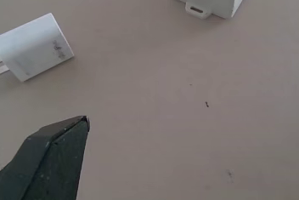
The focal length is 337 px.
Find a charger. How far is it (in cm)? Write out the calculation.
Position in the image: (31, 48)
Endpoints: (13, 29), (35, 75)
Span in pixels = sqrt((35 - 13)^2 + (75 - 29)^2) = 51 px
True span: about 3.7 cm
Distance from the camera = focal length * true span / span in pixels = 337 * 3.7 / 51 = 24.4 cm
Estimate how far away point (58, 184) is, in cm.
7.8
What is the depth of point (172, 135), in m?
0.231
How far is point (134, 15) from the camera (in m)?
0.277
